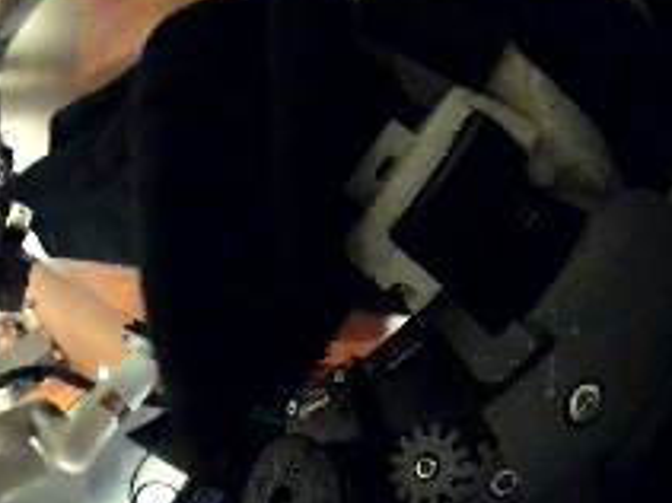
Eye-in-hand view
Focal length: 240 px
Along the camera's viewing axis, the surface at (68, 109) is 0.130 m out.
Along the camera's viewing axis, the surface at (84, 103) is 0.130 m out.
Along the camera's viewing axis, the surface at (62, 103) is 0.152 m out.
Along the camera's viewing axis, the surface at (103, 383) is 0.299 m out.
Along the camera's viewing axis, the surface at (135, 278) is 0.255 m out.
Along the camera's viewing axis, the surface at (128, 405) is 0.316 m out.
